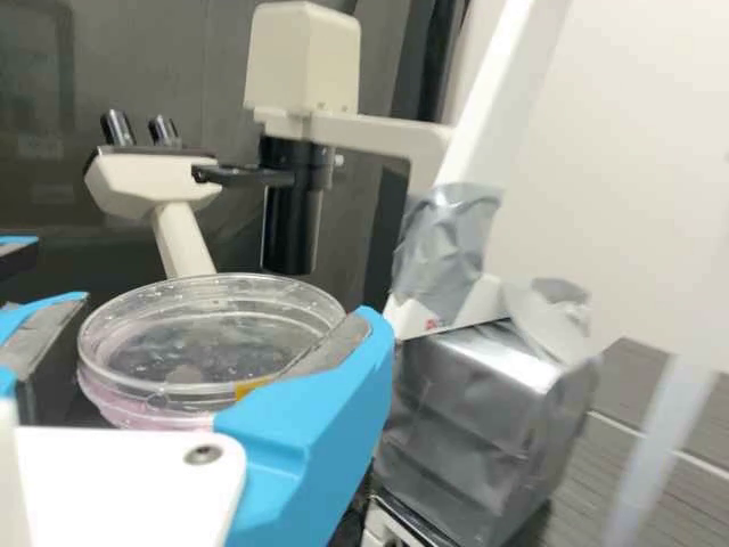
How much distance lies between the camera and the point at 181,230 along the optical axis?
19.13 inches

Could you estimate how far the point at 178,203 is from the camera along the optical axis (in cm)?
49.7

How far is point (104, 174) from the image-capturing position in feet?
1.510
